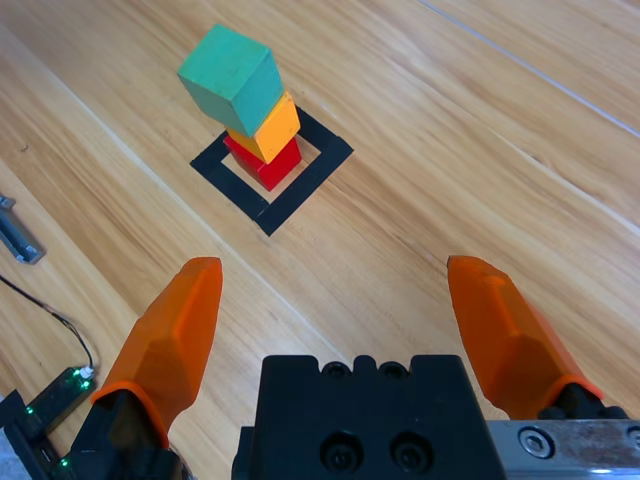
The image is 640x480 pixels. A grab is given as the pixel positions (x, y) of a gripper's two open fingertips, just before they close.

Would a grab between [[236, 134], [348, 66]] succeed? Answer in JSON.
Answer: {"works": false, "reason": "slips"}

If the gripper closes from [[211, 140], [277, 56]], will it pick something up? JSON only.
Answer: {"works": true}

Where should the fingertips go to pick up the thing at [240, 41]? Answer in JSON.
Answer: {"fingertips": [[186, 130], [293, 60]]}

